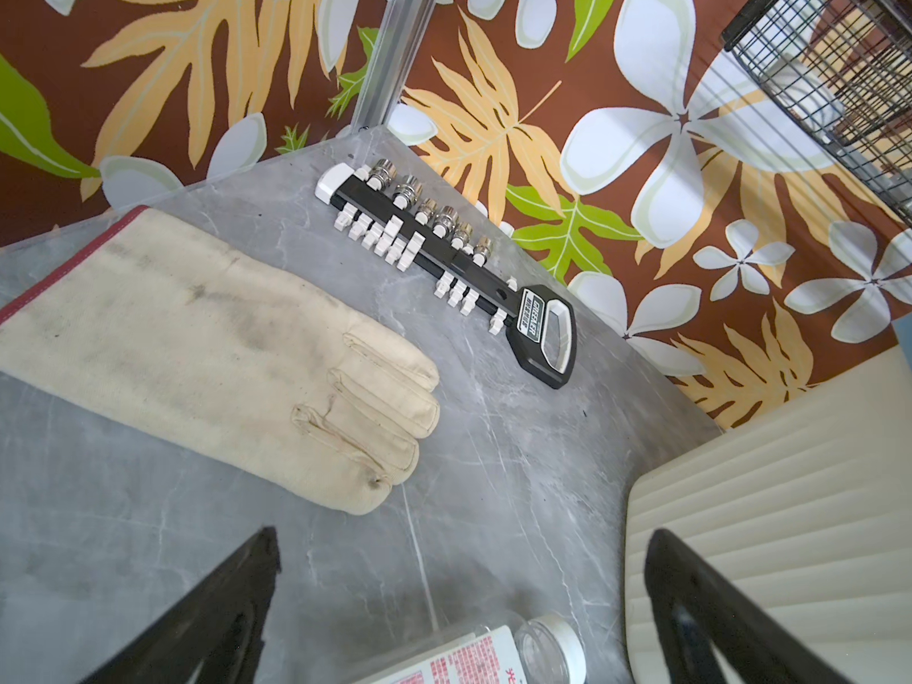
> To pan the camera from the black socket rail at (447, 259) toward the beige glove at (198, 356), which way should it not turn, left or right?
right
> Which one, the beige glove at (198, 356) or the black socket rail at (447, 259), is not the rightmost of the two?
the beige glove
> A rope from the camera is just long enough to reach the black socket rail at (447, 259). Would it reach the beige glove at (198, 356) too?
yes
